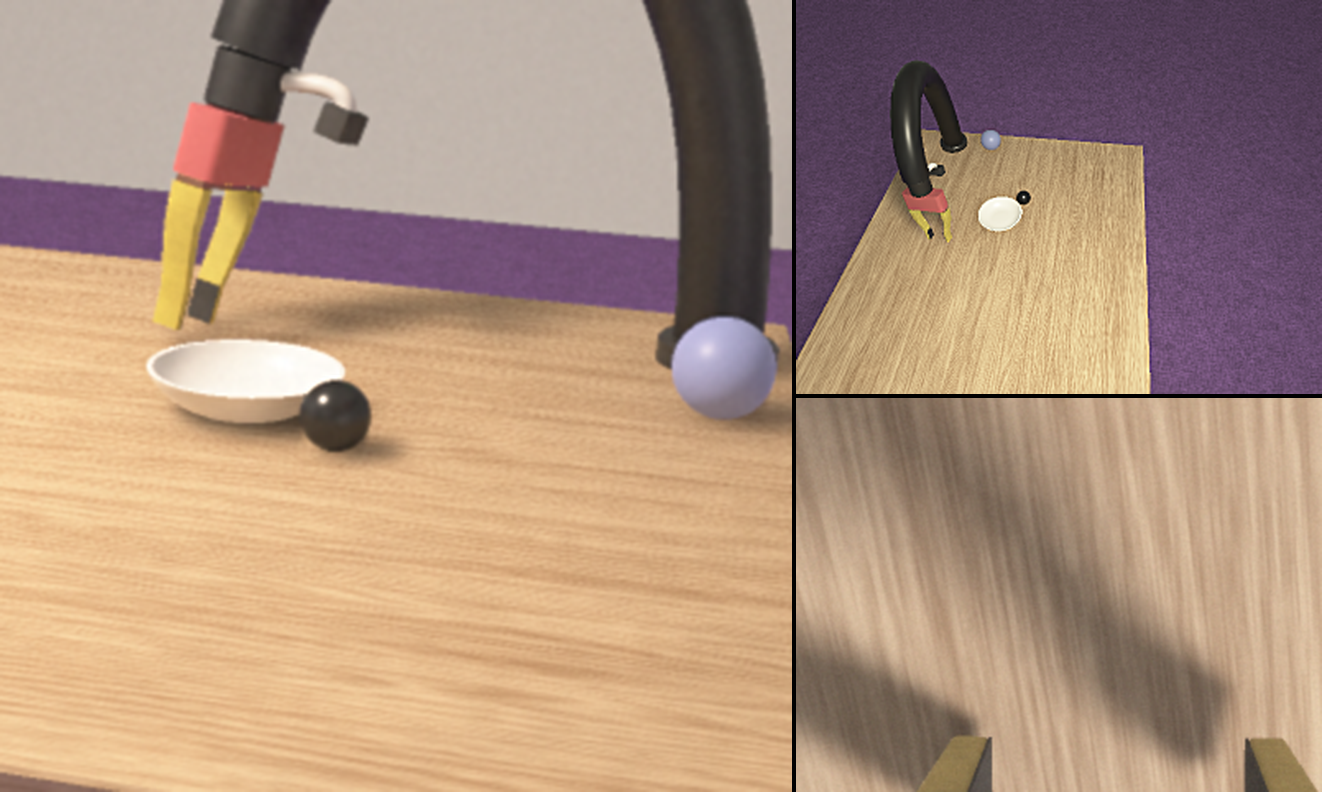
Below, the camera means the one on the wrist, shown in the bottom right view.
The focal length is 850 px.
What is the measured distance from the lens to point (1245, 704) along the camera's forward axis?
0.177 m

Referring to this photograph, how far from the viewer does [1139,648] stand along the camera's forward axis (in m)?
0.169

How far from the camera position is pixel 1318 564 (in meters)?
0.166

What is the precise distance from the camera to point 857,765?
0.570 ft

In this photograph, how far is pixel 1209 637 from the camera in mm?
170

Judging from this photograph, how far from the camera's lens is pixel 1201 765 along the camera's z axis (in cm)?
18.2
